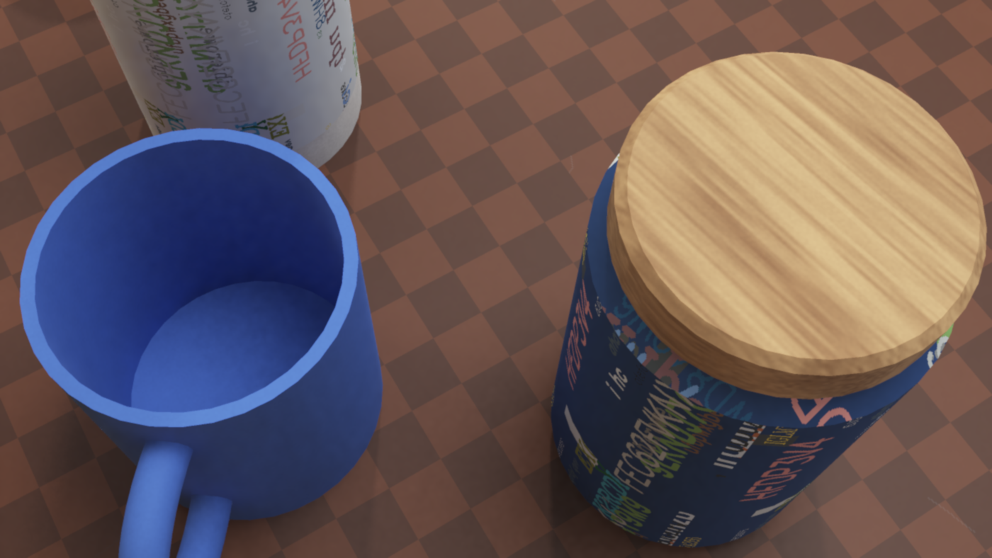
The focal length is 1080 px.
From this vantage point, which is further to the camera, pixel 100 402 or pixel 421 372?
pixel 421 372

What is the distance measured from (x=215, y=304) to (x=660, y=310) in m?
0.16

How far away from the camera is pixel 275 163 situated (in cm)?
24.4

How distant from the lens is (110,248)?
257 mm

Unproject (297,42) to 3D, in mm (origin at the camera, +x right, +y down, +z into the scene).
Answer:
(-51, -60, 276)

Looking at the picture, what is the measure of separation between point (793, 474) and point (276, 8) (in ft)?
0.52

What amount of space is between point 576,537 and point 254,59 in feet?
0.48

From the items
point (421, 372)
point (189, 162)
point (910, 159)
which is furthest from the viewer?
point (421, 372)

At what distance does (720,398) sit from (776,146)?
0.04m

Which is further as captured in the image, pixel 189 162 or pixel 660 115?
pixel 189 162

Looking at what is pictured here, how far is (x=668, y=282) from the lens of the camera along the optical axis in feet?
0.58

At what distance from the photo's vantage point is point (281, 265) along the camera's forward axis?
0.30 metres

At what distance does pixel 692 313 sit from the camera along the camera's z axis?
176 millimetres

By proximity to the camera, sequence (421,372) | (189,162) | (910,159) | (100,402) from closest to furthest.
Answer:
1. (910,159)
2. (100,402)
3. (189,162)
4. (421,372)

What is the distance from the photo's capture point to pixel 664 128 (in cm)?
19.1

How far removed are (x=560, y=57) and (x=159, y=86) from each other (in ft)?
0.42

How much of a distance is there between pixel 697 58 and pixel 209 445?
0.21 metres

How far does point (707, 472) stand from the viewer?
21.8cm

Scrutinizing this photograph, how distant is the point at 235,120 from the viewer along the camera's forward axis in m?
0.29

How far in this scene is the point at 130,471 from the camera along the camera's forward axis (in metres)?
0.29

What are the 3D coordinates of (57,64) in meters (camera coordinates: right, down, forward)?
(-0.139, -0.068, 0.342)

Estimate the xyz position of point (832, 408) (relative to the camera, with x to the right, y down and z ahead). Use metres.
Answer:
(0.058, 0.023, 0.188)
